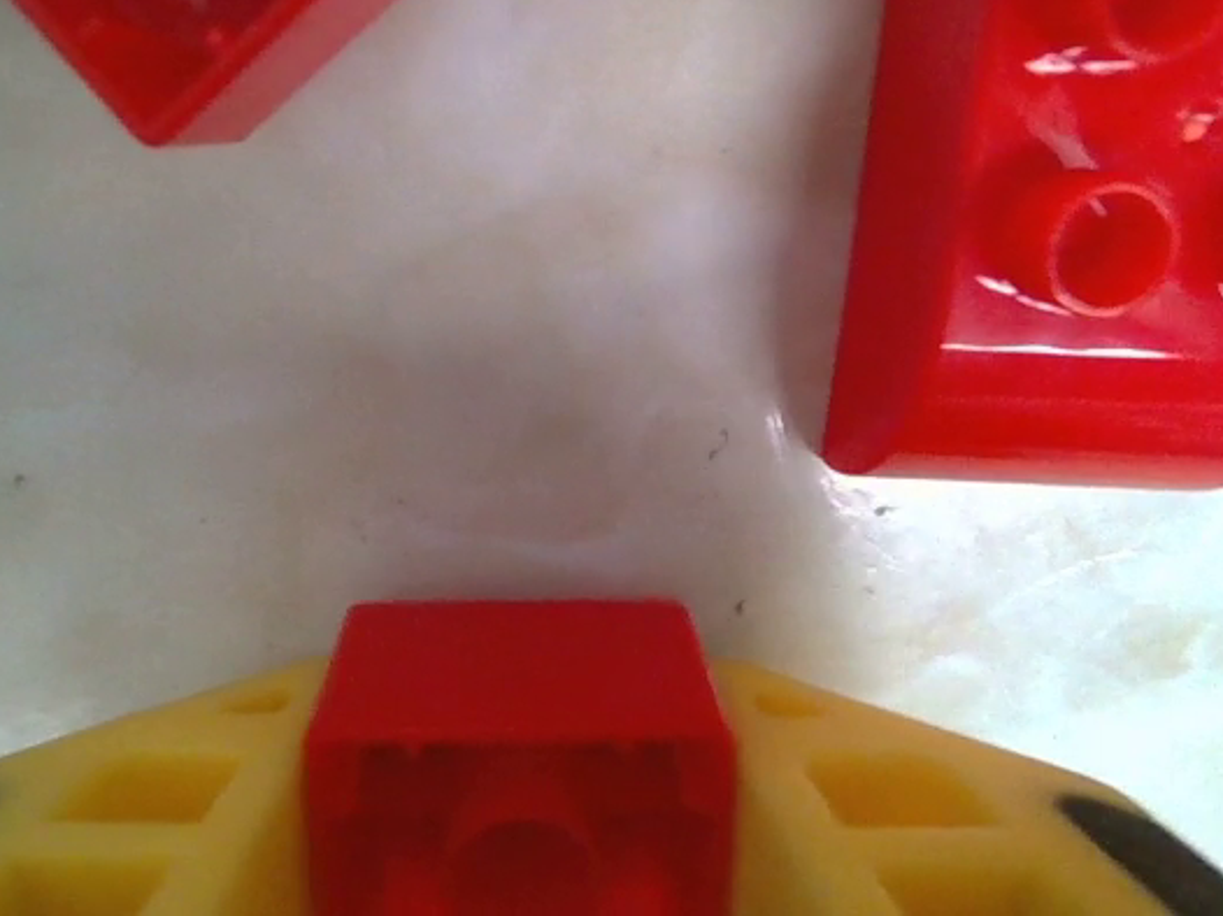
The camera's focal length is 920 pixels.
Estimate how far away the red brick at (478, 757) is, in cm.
6.8
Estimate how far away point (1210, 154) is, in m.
0.062
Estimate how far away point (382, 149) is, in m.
0.080
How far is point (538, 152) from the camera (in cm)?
8.0
